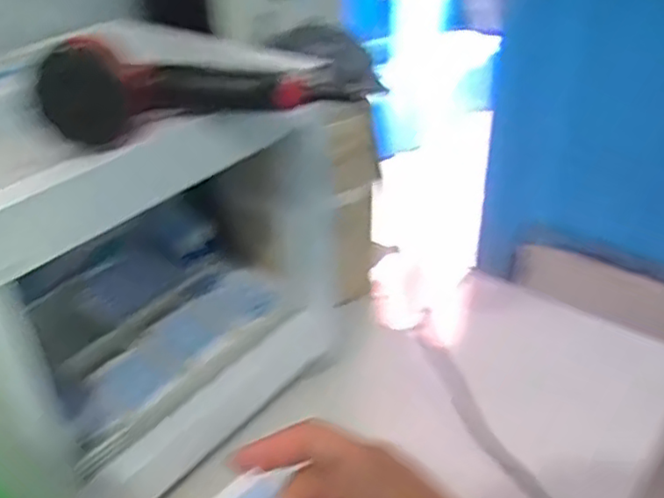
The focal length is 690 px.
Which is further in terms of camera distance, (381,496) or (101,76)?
(101,76)

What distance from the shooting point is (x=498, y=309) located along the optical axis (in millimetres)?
926

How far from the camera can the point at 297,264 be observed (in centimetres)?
81.7

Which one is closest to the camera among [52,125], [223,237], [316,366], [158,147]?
[52,125]

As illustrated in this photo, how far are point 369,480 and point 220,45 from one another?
18.68 inches

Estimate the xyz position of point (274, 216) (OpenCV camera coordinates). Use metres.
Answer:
(-0.068, -0.038, 0.813)

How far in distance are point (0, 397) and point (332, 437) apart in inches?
15.47

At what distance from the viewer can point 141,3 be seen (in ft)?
2.636

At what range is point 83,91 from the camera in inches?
18.53

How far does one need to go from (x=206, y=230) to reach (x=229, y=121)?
350 mm

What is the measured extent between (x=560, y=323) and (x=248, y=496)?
2.103ft

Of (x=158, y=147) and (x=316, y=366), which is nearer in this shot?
(x=158, y=147)

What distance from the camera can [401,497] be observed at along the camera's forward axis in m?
0.345

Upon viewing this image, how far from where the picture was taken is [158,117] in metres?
0.506

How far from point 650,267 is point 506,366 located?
1.129 meters

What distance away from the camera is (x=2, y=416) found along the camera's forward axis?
2.055ft

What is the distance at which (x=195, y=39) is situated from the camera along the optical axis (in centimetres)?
68.2

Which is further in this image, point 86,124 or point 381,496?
point 86,124

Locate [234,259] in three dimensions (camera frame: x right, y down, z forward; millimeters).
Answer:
(-122, 14, 856)

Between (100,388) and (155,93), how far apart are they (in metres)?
0.348

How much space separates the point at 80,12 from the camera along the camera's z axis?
761mm

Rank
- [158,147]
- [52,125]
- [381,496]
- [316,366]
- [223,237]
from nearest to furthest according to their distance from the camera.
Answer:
[381,496] → [52,125] → [158,147] → [316,366] → [223,237]

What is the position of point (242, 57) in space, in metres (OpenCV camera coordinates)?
(-0.088, -0.189, 0.675)
